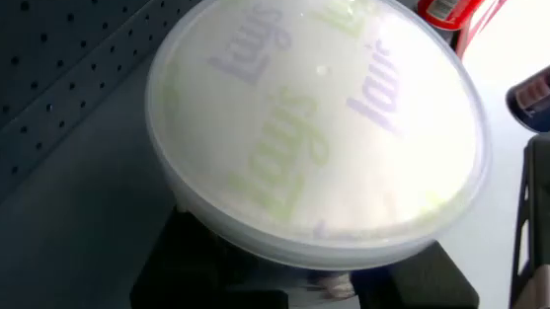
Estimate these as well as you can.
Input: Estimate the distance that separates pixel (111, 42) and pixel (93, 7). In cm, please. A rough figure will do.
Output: 4 centimeters
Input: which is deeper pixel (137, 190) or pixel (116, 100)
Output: pixel (116, 100)
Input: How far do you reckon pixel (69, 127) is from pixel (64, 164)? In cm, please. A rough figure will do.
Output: 3 centimeters
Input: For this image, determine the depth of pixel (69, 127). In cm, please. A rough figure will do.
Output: 27 centimeters
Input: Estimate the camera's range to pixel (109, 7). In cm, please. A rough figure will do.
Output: 26 centimeters
